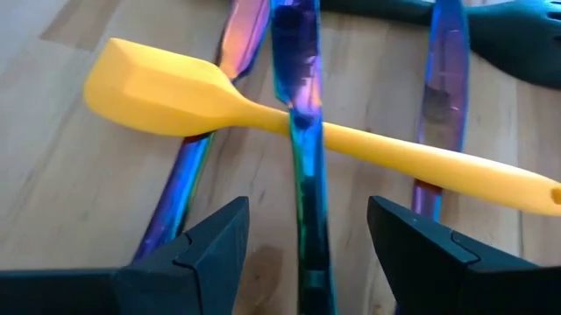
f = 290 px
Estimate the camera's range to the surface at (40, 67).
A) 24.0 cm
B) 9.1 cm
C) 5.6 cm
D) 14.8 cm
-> D
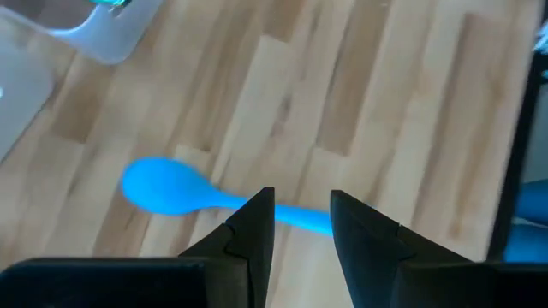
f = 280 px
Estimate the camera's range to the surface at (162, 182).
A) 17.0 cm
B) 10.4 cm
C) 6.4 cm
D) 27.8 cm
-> D
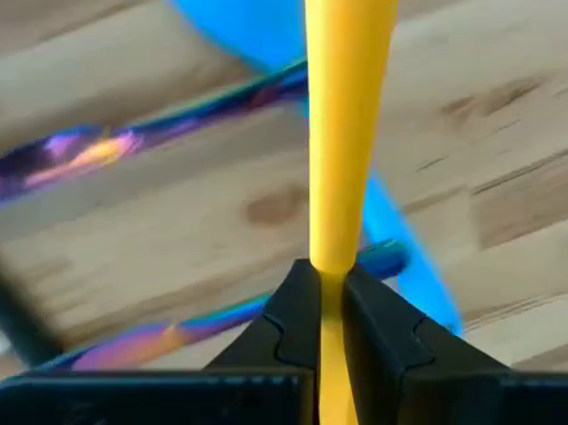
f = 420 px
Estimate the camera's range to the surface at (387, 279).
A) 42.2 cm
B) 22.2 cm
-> B
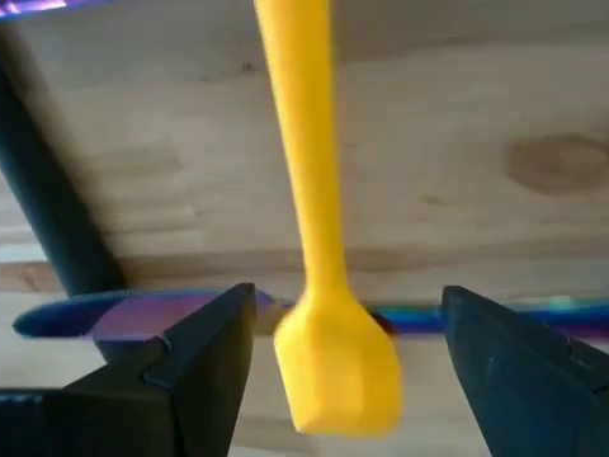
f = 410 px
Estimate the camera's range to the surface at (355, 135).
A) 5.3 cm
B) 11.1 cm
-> B
